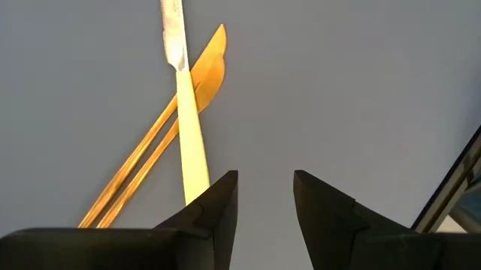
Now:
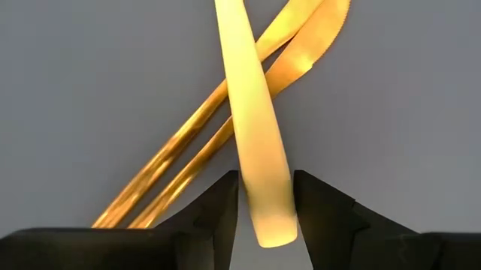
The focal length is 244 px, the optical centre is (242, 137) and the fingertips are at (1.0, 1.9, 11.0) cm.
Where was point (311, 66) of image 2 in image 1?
[213, 97]
